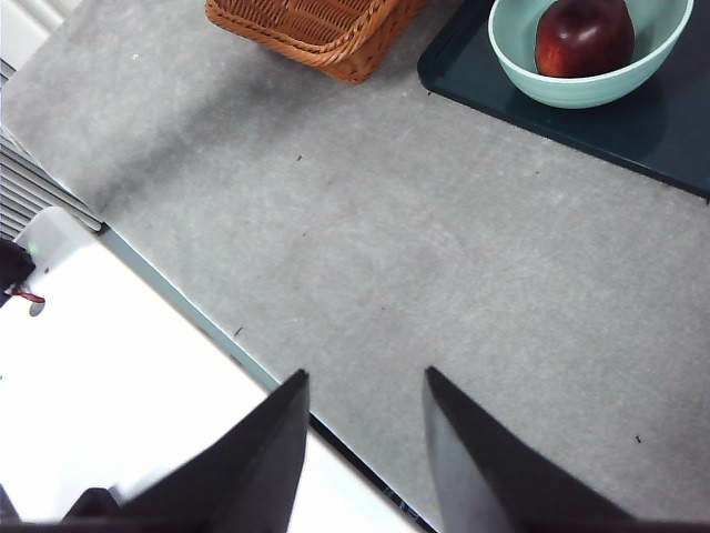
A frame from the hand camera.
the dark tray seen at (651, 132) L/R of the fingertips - Right.
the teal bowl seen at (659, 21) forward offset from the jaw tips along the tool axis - 257 millimetres.
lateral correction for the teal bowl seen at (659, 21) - Right.
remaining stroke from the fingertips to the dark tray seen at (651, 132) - 234 millimetres.
